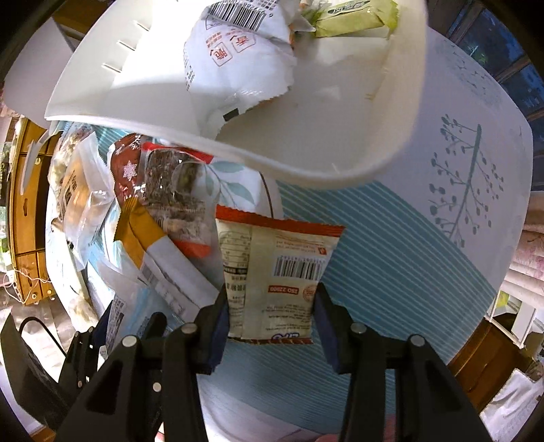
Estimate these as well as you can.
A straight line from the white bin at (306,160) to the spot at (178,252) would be 9.6 centimeters long.
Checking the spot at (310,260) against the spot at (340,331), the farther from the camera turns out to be the spot at (310,260).
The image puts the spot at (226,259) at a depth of 9.2 centimeters.
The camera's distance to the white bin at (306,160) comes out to 11.5 centimeters.
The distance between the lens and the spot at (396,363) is 6.1 centimeters.
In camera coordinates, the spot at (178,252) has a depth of 12.2 centimeters.
